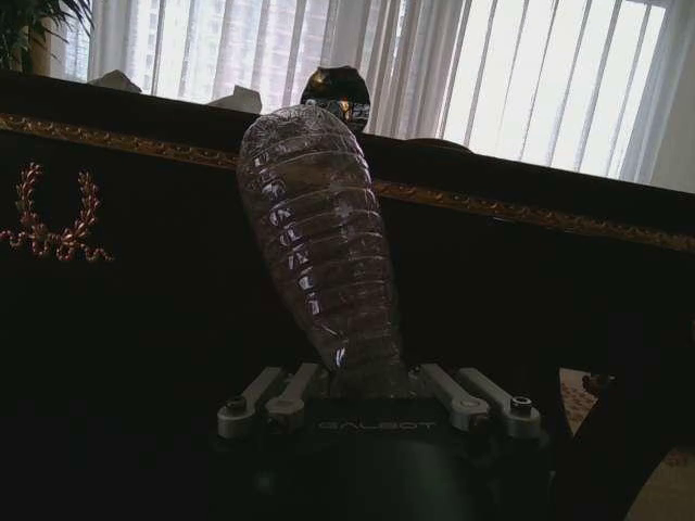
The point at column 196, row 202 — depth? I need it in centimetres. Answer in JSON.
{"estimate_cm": 33.2}

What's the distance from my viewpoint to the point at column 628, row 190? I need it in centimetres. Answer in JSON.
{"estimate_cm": 31.7}

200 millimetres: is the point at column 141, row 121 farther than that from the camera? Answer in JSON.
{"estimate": true}

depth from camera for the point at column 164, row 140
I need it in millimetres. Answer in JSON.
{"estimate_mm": 320}

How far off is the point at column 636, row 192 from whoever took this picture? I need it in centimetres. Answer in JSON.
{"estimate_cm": 31.7}

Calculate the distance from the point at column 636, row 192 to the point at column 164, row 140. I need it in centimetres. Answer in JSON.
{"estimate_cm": 35.9}

